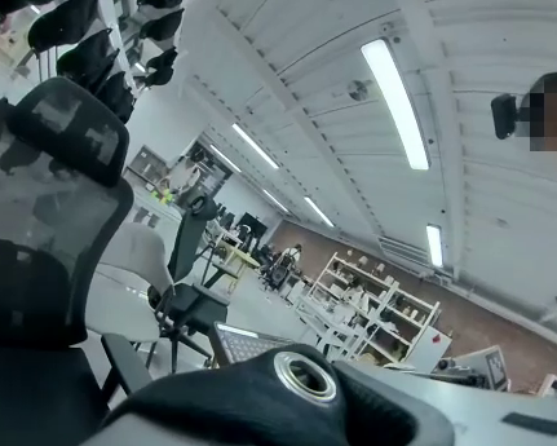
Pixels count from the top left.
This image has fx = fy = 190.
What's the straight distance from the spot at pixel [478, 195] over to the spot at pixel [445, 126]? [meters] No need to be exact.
1.06
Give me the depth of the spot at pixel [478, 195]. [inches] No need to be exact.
61
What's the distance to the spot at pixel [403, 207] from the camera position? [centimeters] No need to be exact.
296
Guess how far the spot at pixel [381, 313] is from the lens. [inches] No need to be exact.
133
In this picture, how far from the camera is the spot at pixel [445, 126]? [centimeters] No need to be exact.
126
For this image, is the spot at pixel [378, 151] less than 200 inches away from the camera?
yep
